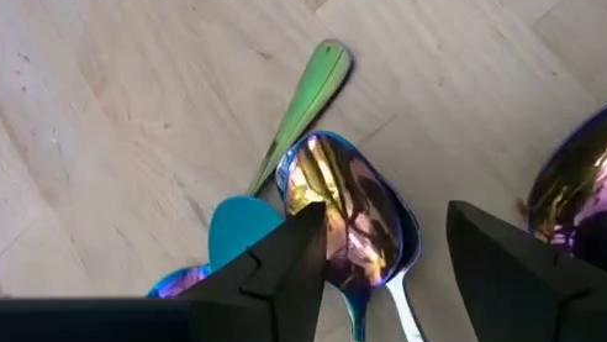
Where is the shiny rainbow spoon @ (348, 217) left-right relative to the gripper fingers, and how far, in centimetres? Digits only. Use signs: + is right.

-1.0

